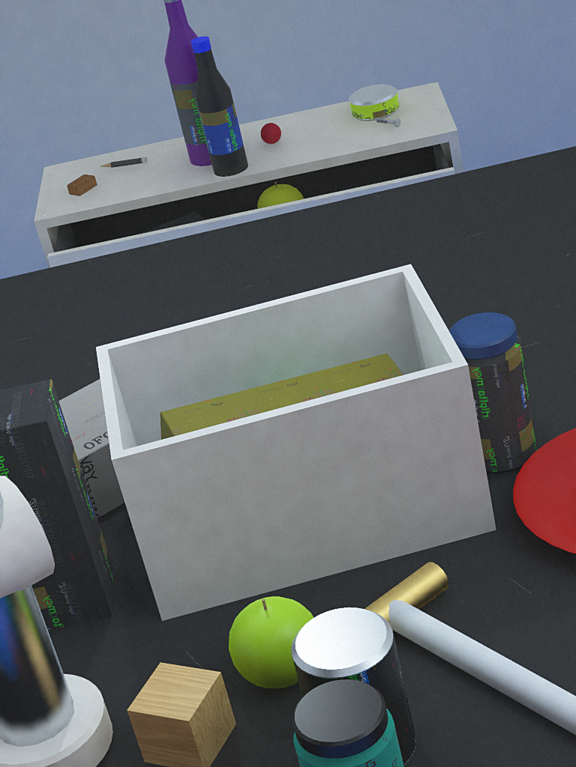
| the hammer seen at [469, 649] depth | 1.23m |
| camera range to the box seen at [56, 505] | 1.33m |
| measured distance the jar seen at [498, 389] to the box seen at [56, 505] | 0.40m |
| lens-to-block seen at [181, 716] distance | 1.19m |
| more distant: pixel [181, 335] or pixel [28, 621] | Pixel [181, 335] |
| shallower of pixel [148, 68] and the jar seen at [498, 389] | The jar seen at [498, 389] |
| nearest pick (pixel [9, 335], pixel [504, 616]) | Pixel [504, 616] |
